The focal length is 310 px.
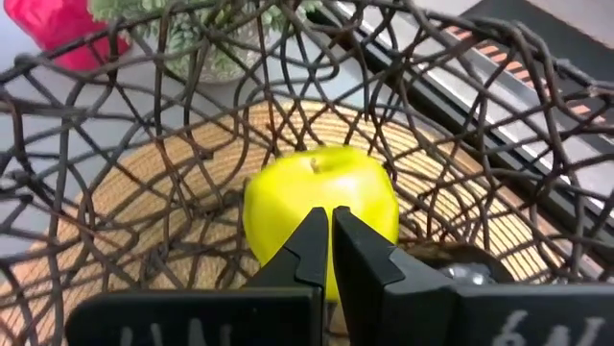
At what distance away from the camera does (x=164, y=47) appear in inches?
5.95

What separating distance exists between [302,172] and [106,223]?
0.124 meters

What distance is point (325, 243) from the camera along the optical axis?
7.9 cm

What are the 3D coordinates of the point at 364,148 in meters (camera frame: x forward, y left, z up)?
(0.204, -0.038, 0.014)

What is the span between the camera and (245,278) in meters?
0.187

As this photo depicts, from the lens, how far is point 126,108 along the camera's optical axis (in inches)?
9.76

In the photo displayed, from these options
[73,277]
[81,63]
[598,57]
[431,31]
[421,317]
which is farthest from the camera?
[598,57]

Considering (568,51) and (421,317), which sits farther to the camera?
(568,51)

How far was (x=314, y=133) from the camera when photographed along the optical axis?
0.203 m

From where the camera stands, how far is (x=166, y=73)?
0.160m

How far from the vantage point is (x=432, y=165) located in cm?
19.5

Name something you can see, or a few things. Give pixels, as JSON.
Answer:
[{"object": "yellow-green apple", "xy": [318, 201]}]

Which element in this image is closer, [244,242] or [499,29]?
[499,29]

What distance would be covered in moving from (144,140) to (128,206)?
4.0 centimetres

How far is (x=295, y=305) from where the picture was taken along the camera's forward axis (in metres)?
0.035

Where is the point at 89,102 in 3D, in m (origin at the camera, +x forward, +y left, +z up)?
(0.251, 0.174, 0.055)

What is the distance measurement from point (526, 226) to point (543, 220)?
0.031m

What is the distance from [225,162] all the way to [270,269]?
5.85 inches
